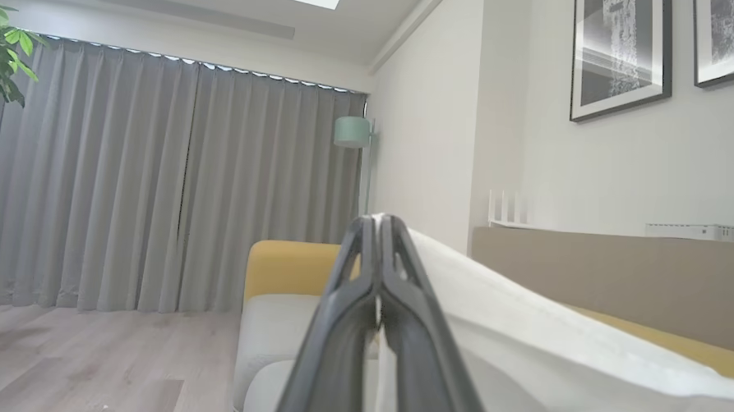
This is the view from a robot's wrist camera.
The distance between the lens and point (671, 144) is 4.1 feet.
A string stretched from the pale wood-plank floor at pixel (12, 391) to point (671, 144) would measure 8.9 feet.
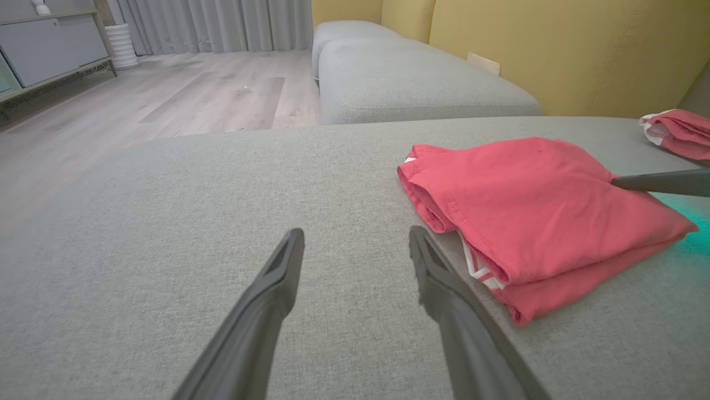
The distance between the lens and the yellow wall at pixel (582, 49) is 2.0 feet.
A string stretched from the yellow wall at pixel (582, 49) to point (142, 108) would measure 6.9 feet.
